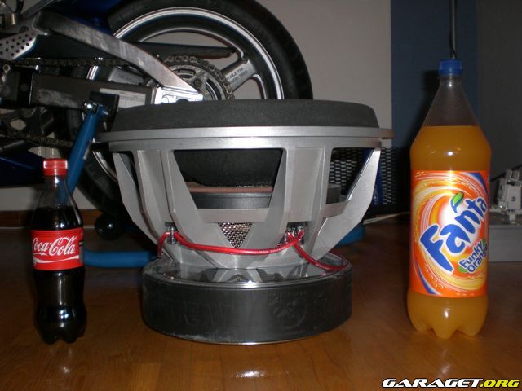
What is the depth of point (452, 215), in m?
0.703
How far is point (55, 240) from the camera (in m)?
0.708
